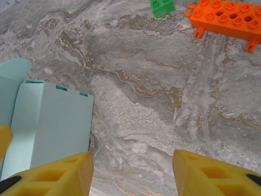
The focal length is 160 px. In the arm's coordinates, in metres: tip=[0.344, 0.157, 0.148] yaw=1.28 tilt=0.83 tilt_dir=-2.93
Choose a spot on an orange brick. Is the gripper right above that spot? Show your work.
Orange brick: at (224, 18)
Spot straight below the gripper: (179, 147)
Error right in the picture ≈ 0.073 m
Error up in the picture ≈ 0.150 m
Picture right, in the arm's axes = (cos(yaw), sin(yaw)) = (cos(1.28), sin(1.28)) = (0.287, 0.958)
Picture up, in the arm's axes = (-sin(yaw), cos(yaw)) = (-0.958, 0.287)
Move = error right × picture right + error up × picture up = 0.073 × (0.287, 0.958) + 0.150 × (-0.958, 0.287) = (-0.123, 0.113) m
Target = tip + move = (0.344, 0.157) + (-0.123, 0.113) = (0.221, 0.270) m
Length of the move = √((-0.123)² + 0.113²) = 0.167 m
Lined up (within 0.02 m)? 0.167 ≥ 0.02, so no
